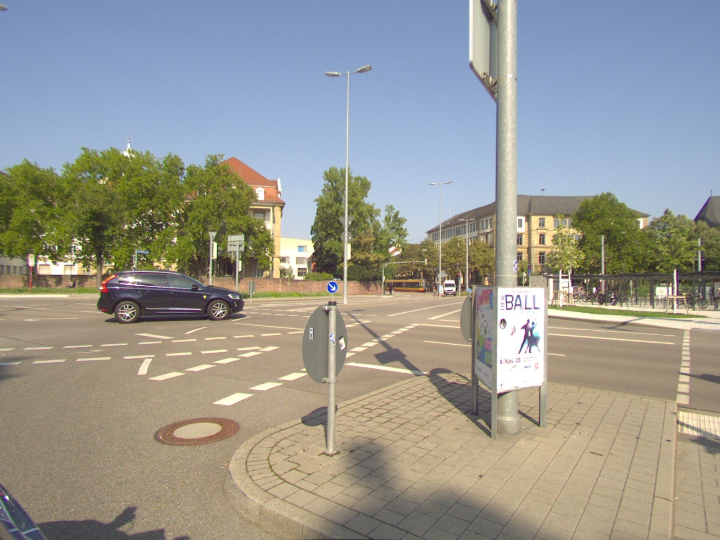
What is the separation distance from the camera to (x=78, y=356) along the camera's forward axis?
8361 mm

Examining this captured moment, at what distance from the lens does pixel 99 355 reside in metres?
8.52

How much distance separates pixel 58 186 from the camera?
57.1m

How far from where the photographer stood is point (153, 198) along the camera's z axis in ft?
205

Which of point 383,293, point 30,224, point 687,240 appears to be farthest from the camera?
point 383,293

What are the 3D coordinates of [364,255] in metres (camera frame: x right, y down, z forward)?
(0.68, -2.32, 75.68)

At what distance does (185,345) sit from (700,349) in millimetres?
10879

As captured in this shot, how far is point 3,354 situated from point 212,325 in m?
5.76

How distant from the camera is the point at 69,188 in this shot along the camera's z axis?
184 feet

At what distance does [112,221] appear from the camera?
4272 cm

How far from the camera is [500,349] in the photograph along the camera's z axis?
9.46m

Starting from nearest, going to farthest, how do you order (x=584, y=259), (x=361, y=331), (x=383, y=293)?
(x=361, y=331) → (x=584, y=259) → (x=383, y=293)

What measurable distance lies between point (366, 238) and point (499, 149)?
71.8m

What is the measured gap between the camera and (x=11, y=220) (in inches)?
2479

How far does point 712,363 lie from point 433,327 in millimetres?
6866

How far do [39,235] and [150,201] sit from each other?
1539 cm

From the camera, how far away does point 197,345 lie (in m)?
9.98

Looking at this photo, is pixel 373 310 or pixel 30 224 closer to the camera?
pixel 373 310

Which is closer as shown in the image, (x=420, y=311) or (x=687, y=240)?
(x=420, y=311)

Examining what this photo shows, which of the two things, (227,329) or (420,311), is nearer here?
(227,329)

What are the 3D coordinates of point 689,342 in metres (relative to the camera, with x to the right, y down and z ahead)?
(7.66, 1.65, 10.65)

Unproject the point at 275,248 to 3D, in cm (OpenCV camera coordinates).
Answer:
(-1241, -304, 6544)

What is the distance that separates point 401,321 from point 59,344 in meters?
10.0
